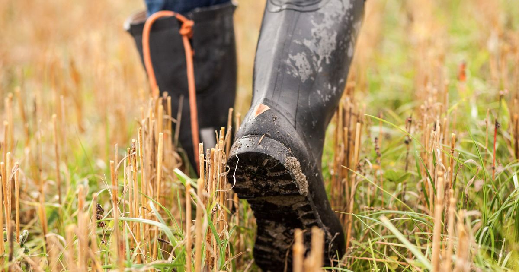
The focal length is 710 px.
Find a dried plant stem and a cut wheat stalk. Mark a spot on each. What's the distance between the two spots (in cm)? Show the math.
Dried plant stem: at (353, 184), depth ≈ 81.9 cm
Cut wheat stalk: at (158, 187), depth ≈ 77.2 cm
Difference across the image ≈ 21.8 cm
Depth difference = 81.9 - 77.2 = 4.7 cm
Distance = sqrt(difference across the image^2 + depth difference^2) = sqrt(21.8^2 + 4.7^2) = 22.3 cm
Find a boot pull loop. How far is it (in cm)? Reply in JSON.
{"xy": [189, 66], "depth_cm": 94.8}
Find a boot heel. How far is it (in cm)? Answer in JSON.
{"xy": [265, 169], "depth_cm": 69.6}
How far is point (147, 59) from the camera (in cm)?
95.3
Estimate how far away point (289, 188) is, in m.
0.715
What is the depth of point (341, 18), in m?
0.808
